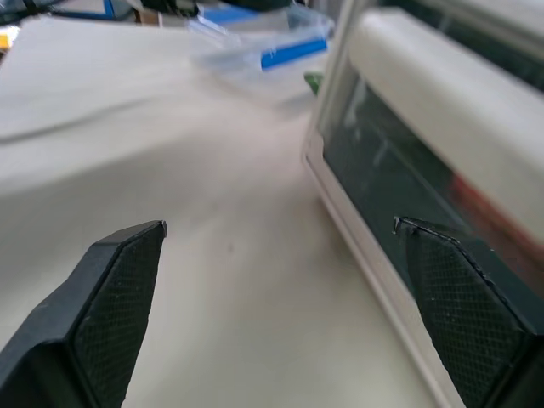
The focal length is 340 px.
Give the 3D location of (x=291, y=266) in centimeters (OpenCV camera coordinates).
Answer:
(1.9, 4.7, 25.5)

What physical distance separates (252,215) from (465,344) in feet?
0.751

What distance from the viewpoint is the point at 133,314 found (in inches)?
2.97

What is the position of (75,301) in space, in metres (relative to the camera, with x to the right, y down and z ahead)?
(-0.035, 0.017, 0.060)

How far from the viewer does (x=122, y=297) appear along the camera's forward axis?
0.070 meters

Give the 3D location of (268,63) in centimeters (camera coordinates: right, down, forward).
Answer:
(0.1, -17.0, 40.4)

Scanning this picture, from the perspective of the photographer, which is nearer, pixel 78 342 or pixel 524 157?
pixel 78 342

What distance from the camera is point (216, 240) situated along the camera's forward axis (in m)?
0.266

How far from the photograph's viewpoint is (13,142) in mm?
316

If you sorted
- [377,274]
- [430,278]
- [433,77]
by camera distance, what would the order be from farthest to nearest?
1. [377,274]
2. [433,77]
3. [430,278]

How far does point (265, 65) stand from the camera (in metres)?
0.404

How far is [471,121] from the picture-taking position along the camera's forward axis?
0.122m

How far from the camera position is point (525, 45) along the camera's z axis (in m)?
0.127

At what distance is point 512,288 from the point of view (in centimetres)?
6.3

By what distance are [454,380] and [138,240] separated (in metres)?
0.079

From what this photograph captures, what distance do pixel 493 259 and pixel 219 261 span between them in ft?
0.663

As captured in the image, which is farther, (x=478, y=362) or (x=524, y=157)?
(x=524, y=157)

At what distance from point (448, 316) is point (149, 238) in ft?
0.246

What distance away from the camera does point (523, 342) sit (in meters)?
0.056

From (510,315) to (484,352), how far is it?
10 millimetres

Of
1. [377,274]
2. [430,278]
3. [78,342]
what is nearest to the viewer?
[78,342]
